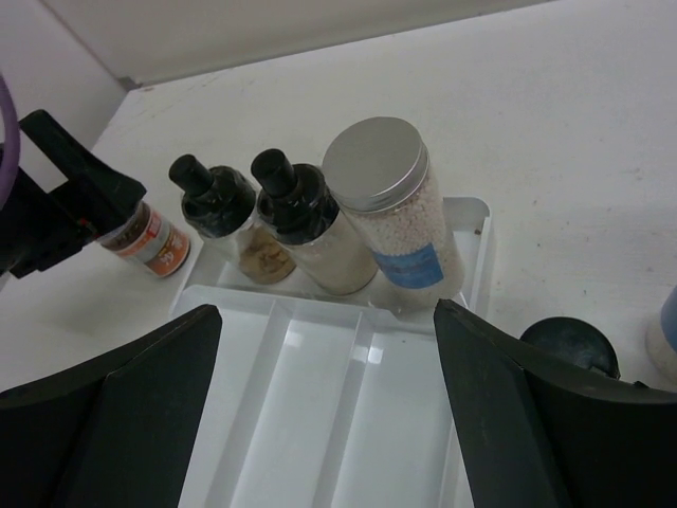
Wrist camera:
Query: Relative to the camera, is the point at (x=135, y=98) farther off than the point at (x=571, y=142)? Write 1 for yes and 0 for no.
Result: 1
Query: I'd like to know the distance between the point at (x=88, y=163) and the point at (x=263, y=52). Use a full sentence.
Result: The distance of the point at (x=88, y=163) from the point at (x=263, y=52) is about 40.6 centimetres.
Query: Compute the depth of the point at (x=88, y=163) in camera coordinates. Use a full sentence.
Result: The point at (x=88, y=163) lies at roughly 33.2 centimetres from the camera.
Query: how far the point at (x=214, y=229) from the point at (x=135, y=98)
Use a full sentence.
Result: A straight line from the point at (x=214, y=229) to the point at (x=135, y=98) would be 54.7 centimetres long.
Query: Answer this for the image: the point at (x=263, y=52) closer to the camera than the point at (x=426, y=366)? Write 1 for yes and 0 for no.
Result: 0
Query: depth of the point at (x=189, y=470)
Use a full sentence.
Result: The picture puts the point at (x=189, y=470) at a depth of 33.9 centimetres.
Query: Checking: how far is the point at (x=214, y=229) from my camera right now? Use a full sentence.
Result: From the lens, the point at (x=214, y=229) is about 32.6 centimetres away.
